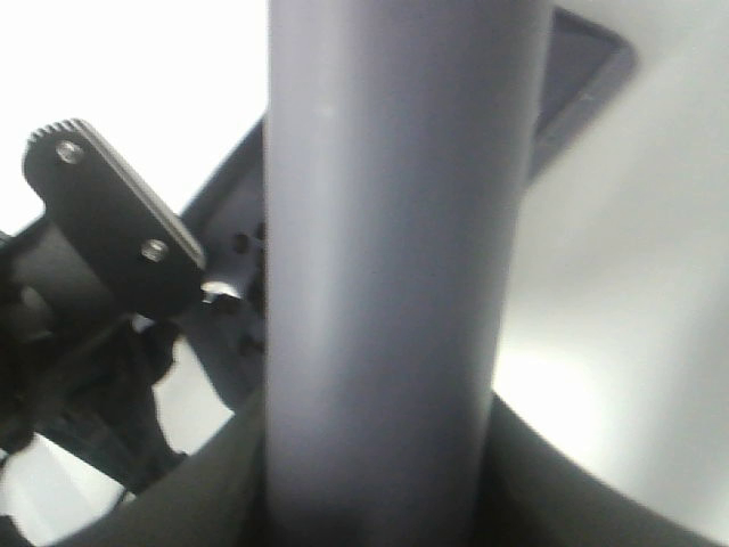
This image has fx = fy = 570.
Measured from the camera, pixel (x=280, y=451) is 78 millimetres away.
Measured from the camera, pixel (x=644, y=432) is 175 millimetres away.
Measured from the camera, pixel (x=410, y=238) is 63 millimetres away.
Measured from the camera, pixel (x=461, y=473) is 75 millimetres away.
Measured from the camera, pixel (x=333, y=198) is 64 millimetres away.
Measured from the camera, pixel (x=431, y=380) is 68 millimetres away.
